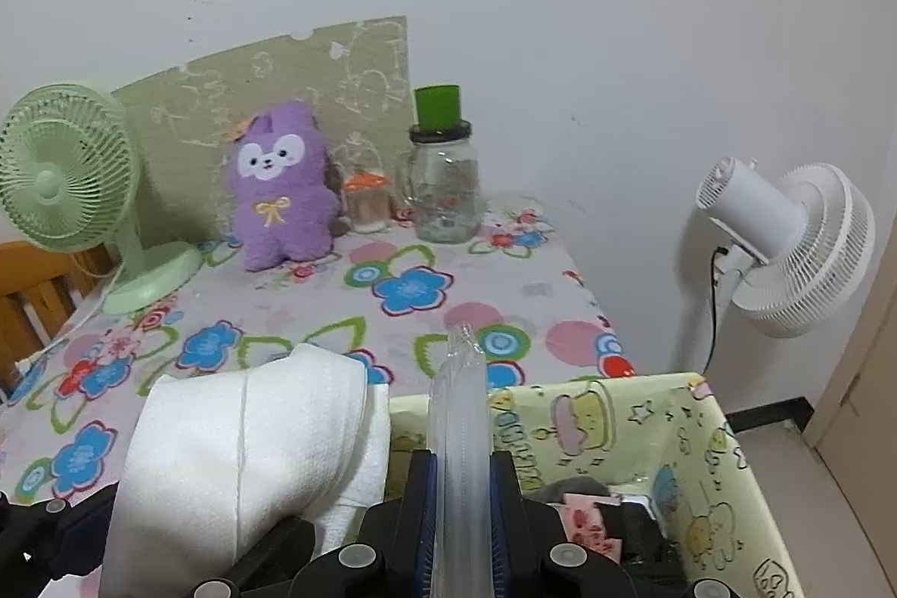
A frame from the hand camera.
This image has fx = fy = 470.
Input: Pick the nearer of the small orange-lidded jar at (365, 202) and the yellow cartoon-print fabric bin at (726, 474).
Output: It's the yellow cartoon-print fabric bin.
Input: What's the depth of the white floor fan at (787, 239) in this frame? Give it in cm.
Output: It's about 53cm away.
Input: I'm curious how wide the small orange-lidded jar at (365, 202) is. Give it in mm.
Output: About 62mm, judging by the image.
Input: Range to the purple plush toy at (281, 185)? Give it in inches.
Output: Depth: 20in.
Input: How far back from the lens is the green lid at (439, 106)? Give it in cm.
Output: The camera is 47cm from the green lid at (439, 106).
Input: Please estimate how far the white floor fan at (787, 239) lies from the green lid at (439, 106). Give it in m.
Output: Roughly 0.51m.
